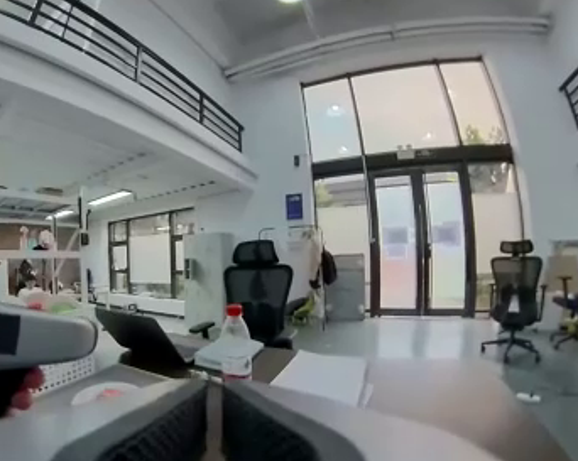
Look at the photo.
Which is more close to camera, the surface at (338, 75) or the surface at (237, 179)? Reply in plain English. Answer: The closer one is the surface at (237, 179).
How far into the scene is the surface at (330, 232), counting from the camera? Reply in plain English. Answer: The surface at (330, 232) sits about 4.43 meters away.
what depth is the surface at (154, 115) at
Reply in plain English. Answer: 2.33 meters or so.
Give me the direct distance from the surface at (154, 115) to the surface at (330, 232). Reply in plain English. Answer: About 3.20 meters.
